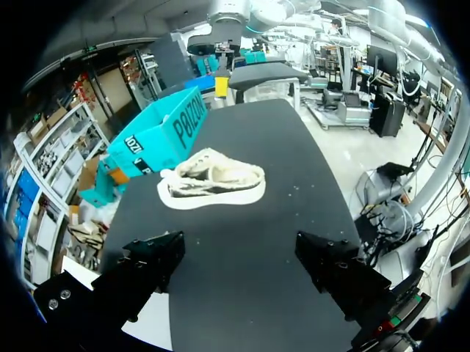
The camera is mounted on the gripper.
Estimate where the shoe is relative to the camera in 3D, returning x, y, z in inches with axes x right, y down, z forward.
-1.1, 0.7, 12.1
